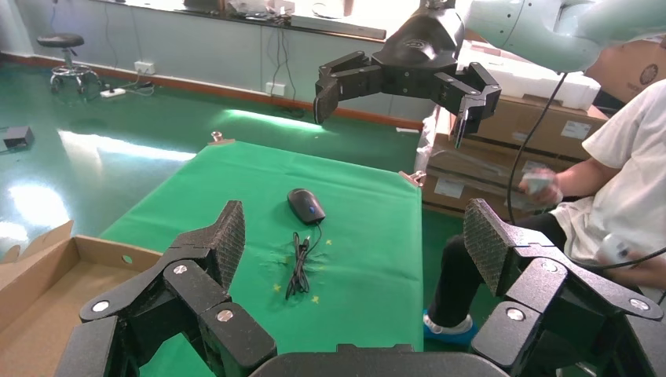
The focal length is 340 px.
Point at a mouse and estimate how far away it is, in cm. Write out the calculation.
Location: (306, 206)
Edge pixels: (294, 213), (317, 199)
Size in the image = sqrt((317 - 294)^2 + (213 - 199)^2) = 27 px
Real size: about 5.8 cm
Depth = focal length * real size / size in the image = 340 * 5.8 / 27 = 73.0 cm
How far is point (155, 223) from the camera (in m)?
0.684
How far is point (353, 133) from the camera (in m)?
2.934
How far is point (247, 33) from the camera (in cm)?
304.1
